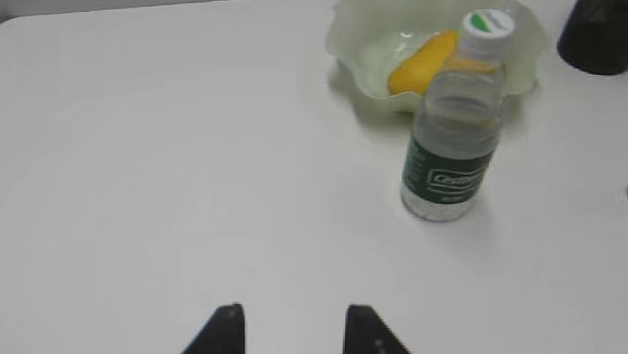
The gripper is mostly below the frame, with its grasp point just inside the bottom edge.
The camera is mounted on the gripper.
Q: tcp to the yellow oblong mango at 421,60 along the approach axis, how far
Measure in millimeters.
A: 418 millimeters.
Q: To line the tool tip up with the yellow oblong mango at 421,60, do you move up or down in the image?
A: Up.
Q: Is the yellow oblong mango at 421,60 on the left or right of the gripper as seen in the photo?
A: Right.
